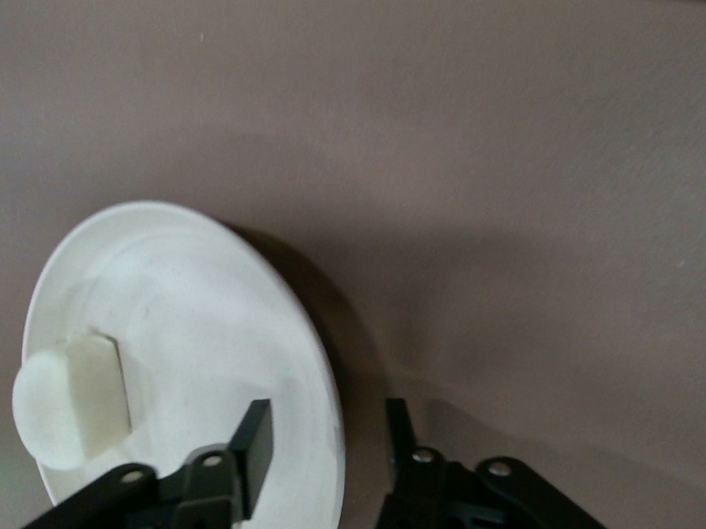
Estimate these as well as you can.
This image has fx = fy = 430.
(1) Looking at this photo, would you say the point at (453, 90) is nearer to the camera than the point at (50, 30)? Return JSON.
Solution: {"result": true}
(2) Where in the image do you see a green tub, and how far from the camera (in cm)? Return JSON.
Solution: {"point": null, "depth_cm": null}
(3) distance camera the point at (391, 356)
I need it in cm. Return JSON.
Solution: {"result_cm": 17.4}
